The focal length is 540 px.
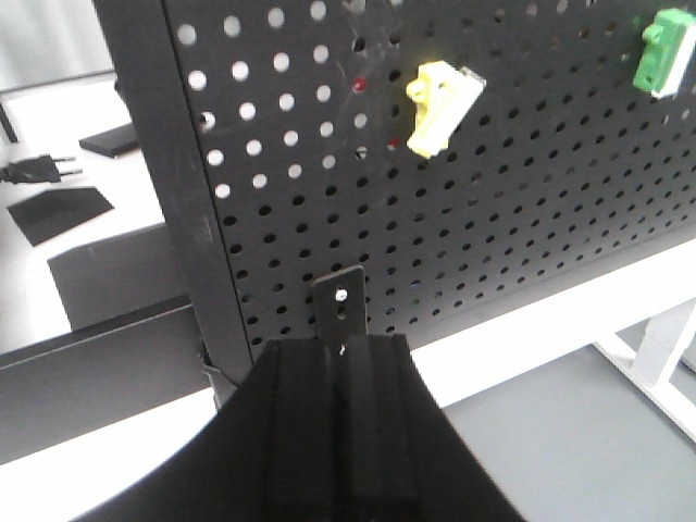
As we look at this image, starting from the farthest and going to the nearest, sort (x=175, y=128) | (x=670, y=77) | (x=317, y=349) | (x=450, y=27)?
1. (x=670, y=77)
2. (x=450, y=27)
3. (x=175, y=128)
4. (x=317, y=349)

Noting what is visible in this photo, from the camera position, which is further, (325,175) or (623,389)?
(623,389)

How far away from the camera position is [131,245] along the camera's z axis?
29.1 cm

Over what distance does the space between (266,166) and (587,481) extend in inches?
46.76

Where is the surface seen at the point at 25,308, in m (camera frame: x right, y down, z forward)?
(-0.214, 0.048, 0.375)

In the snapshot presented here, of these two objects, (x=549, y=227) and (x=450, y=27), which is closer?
(x=450, y=27)

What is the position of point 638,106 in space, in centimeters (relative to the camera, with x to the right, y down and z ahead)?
(16.3, -7.1, 29.0)

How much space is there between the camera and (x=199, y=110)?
19.9 cm

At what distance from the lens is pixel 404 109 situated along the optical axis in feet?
0.77

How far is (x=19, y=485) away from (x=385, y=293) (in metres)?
0.23

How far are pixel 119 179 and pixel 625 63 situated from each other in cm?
41.4

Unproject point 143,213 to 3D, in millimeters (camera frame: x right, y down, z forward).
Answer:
(-163, -21, 457)

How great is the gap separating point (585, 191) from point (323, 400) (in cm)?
27.9

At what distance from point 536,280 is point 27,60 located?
33.11 inches

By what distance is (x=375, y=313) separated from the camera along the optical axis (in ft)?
1.01

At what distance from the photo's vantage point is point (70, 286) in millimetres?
280

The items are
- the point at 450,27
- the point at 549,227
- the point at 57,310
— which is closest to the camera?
the point at 450,27

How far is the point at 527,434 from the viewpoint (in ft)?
4.01

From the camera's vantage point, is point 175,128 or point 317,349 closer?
point 317,349

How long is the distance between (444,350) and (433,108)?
182 mm

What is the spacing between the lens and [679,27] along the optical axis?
246 mm

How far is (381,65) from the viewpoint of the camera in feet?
0.71

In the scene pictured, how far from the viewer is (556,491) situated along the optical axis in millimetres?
1117
